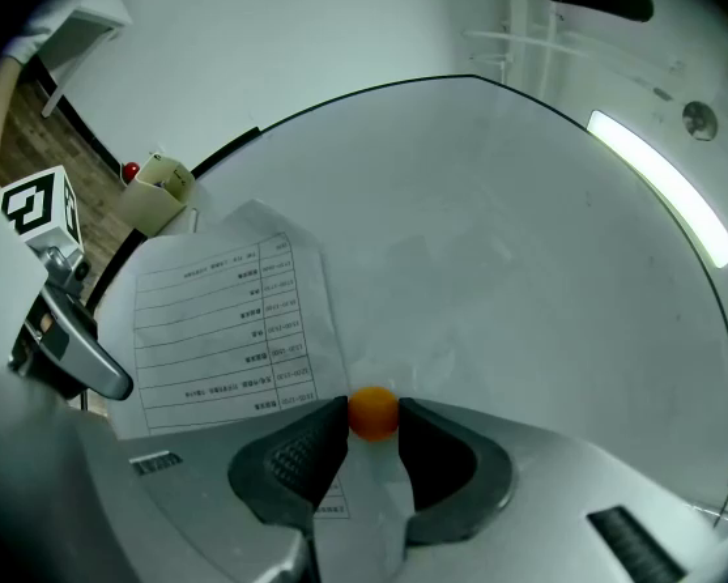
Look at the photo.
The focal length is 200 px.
Calculate the distance from the point at 486,139 to the paper at 226,323. (in millimetres)
362 mm
